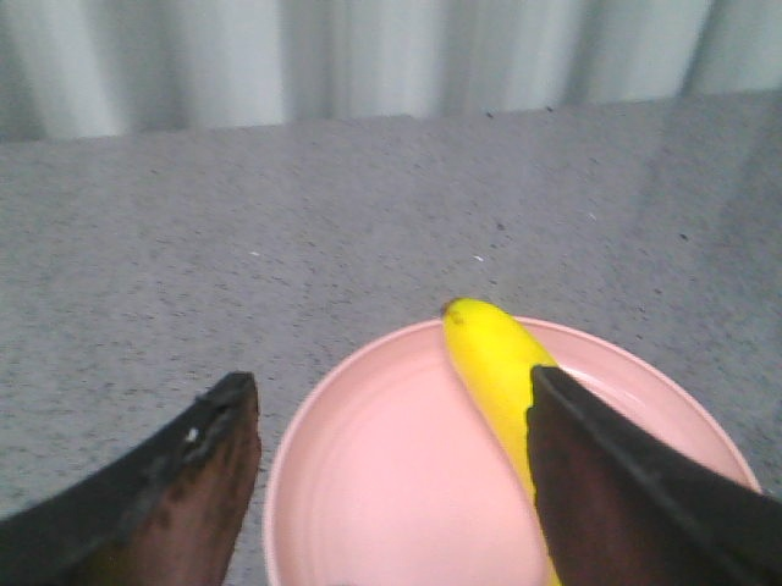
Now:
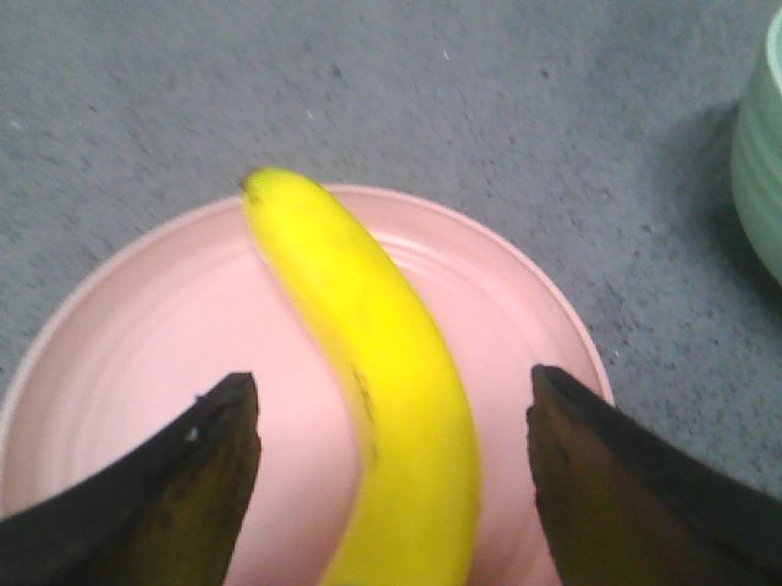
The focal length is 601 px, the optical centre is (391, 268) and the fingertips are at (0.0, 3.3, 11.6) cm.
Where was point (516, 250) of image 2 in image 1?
[671, 382]
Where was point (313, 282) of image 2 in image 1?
[510, 388]
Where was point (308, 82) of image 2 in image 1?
[477, 233]
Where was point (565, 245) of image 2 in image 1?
[714, 388]
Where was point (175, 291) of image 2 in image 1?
[383, 392]
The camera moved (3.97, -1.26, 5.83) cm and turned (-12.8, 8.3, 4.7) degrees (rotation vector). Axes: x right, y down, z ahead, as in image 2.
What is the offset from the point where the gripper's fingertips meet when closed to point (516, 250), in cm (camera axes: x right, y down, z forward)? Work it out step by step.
Match in image 1: (671, 382)
Lens distortion: small
Corrected for the turn = (671, 382) rotated by (12.8, -8.3, -4.7) degrees = (571, 226)
Shift in x = 571 - 516 = 55 px
Pixels from centre = 571 - 391 = 180 px
Depth = (focal length × move right - pixels from centre × move ahead) / shift = (601 × 3.97 - 180 × 5.83) / 55 = (2385.97 - 1049.4) / 55 = 1336.57 / 55 = 24.3 cm
Right of the camera = (x - centre x) × depth / focal length = (516 - 391) × 24.3 / 601 = 5.1 cm
Down from the camera = (y - centre y) × depth / focal length = (250 - 268) × 24.3 / 601 = -0.7 cm
From the fingertips = (right, down, depth) - fingertips = (5.1, -0.7, 24.3) - (0.0, 3.3, 11.6) = (5.1, -4.0, 12.7) cm
Between the fingers? no
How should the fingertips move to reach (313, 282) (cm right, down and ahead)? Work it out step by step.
Match in image 1: (510, 388)
Lens distortion: small
Corrected for the turn = (510, 388) rotated by (12.8, -8.3, -4.7) degrees = (424, 245)
Shift in x = 424 - 313 = 111 px
Pixels from centre = 424 - 391 = 33 px
Depth = (focal length × move right - pixels from centre × move ahead) / shift = (601 × 3.97 - 33 × 5.83) / 111 = (2385.97 - 192.39) / 111 = 2193.58 / 111 = 19.8 cm
Right of the camera = (x - centre x) × depth / focal length = (313 - 391) × 19.8 / 601 = -2.6 cm
Down from the camera = (y - centre y) × depth / focal length = (282 - 268) × 19.8 / 601 = 0.5 cm
From the fingertips = (right, down, depth) - fingertips = (-2.6, 0.5, 19.8) - (0.0, 3.3, 11.6) = (-2.6, -2.8, 8.2) cm
Between the fingers? no
